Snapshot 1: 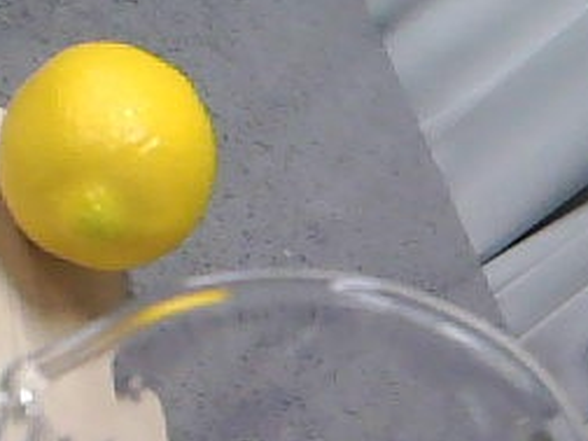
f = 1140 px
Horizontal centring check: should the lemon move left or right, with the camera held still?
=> right
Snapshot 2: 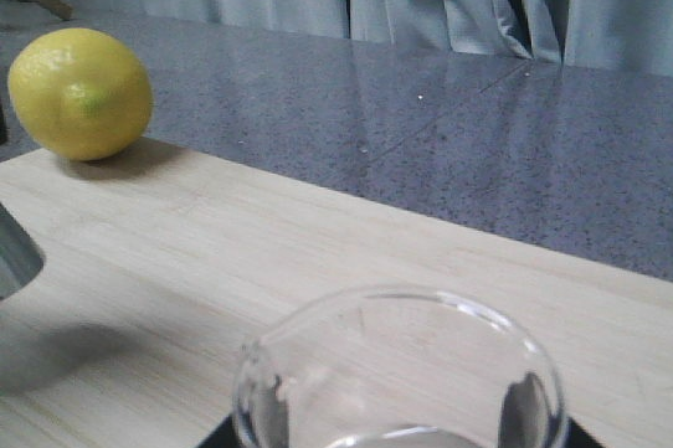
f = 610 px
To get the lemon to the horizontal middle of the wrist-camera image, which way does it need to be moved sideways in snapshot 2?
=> right
